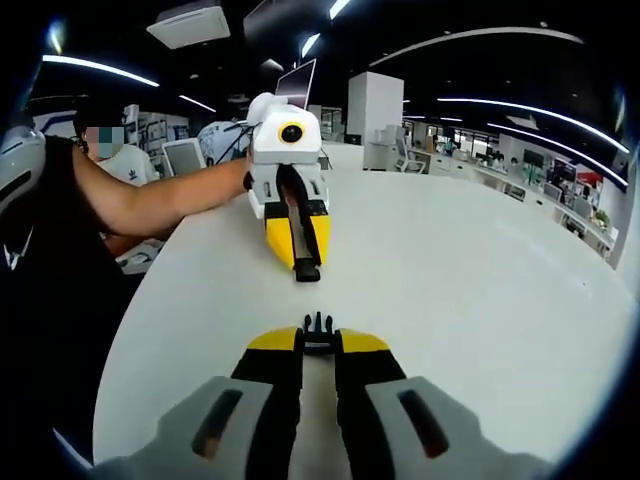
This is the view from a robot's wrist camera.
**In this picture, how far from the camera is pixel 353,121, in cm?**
461.0 centimetres

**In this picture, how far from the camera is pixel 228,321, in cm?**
14.0 centimetres

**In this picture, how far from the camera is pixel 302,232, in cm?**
26.5 centimetres

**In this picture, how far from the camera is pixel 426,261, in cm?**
21.6 centimetres

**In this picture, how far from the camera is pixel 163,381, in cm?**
8.5 centimetres

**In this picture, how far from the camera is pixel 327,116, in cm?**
526.9 centimetres

